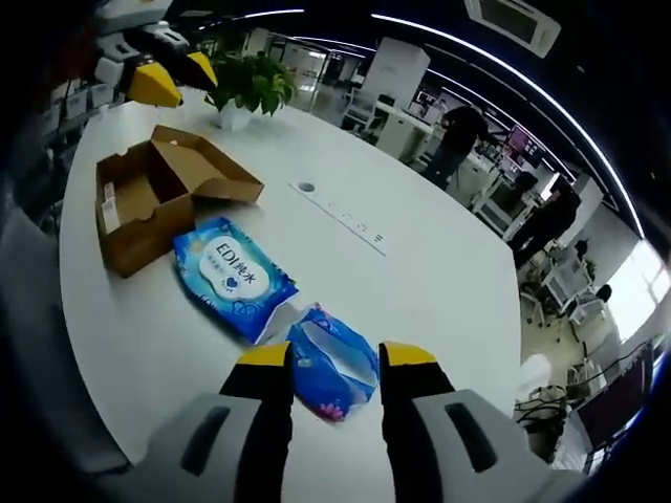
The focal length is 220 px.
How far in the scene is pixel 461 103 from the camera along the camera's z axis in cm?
426.6

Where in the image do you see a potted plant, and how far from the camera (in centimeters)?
(252,79), 50.3 centimeters

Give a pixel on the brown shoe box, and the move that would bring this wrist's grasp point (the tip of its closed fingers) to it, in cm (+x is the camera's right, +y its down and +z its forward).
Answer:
(157, 194), offset (-39.2, -16.9, 21.9)

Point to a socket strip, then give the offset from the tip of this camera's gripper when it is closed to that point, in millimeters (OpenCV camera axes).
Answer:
(351, 222), offset (22, -110, 355)

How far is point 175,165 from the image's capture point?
0.311m

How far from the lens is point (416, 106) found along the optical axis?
4.312 meters

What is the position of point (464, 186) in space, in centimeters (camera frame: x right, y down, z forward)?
(164.0, -78.9, 240.0)

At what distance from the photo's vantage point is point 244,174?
41.4 cm

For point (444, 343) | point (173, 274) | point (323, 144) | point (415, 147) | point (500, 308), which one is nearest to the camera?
point (173, 274)

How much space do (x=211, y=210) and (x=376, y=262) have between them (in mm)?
340

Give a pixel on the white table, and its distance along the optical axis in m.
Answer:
(440,272), 0.465 m

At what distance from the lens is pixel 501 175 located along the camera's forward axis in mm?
1669

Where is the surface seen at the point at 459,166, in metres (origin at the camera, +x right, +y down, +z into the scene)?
(1.525, -1.012, 2.295)

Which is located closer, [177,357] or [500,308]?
[177,357]

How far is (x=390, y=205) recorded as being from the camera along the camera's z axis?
0.597m

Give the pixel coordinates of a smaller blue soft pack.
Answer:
(333,362)

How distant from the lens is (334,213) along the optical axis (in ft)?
1.602

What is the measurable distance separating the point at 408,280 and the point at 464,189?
2641 millimetres

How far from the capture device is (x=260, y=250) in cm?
30.5

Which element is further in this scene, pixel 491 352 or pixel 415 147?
pixel 415 147

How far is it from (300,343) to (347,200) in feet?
1.283

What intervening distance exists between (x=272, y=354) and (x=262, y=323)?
0.163 meters
